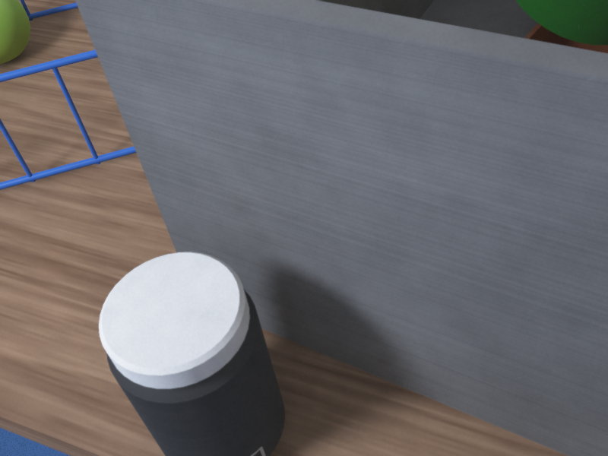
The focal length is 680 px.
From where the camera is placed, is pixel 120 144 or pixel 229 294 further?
pixel 120 144

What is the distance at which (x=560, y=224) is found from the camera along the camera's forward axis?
230 mm

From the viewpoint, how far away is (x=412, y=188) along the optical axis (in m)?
0.253

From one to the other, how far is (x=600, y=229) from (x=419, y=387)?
0.548 feet

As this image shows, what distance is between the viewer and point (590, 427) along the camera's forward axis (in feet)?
1.013

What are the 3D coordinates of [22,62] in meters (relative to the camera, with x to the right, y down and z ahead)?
(-0.264, -0.155, 0.638)

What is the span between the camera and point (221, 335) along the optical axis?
27.5 centimetres

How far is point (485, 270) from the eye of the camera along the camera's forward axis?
267mm

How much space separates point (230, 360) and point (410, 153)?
115mm

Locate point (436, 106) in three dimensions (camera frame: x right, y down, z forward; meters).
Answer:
(0.043, -0.039, 0.220)

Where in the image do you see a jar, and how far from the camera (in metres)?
(193,357), 0.269 metres

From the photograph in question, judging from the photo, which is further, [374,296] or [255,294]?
[255,294]

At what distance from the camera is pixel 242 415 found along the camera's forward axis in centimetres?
30.7

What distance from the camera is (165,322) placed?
0.282 m

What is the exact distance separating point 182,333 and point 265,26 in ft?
0.413

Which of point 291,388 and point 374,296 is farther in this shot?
point 291,388

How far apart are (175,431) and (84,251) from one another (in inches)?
8.13

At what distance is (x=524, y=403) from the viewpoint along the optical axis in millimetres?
323
